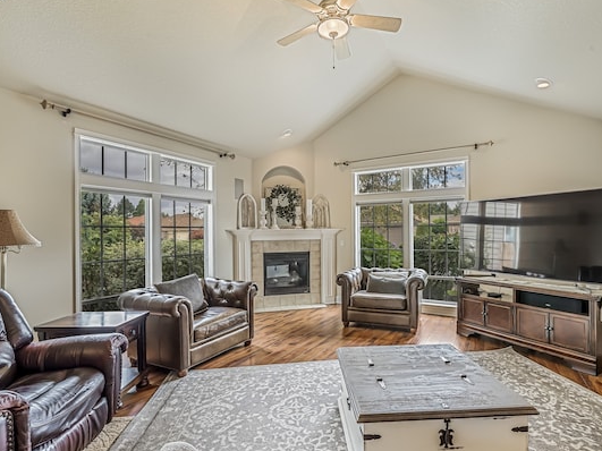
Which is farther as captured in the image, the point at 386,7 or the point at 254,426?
the point at 386,7

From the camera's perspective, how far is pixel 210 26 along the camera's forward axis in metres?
3.24

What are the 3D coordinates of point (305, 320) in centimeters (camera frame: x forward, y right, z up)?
(522, 8, -146)

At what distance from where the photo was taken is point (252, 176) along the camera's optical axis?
21.3 ft

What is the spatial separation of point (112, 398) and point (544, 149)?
17.8ft

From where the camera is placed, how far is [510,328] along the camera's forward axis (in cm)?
378

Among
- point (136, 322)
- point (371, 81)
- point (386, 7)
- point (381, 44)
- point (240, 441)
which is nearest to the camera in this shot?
point (240, 441)

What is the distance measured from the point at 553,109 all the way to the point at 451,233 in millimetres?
2121

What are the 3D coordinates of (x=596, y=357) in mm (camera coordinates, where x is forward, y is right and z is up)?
(3008, 2766, -1234)

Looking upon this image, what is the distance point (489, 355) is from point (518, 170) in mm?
2597

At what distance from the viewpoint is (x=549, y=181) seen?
14.3ft

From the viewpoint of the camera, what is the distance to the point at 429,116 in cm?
530

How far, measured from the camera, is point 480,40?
11.2 feet

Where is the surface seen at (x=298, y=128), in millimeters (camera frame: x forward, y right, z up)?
(5809, -25, 1653)

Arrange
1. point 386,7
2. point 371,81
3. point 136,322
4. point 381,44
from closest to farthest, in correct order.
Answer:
point 136,322 < point 386,7 < point 381,44 < point 371,81

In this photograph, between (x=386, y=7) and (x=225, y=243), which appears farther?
(x=225, y=243)

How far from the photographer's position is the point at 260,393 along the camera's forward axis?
112 inches

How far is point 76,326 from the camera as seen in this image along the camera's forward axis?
269 cm

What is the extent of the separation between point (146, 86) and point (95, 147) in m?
1.00

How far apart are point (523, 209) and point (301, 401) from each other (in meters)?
3.30

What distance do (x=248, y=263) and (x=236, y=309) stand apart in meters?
1.97

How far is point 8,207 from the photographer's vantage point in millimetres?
3291

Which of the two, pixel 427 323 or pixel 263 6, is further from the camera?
pixel 427 323
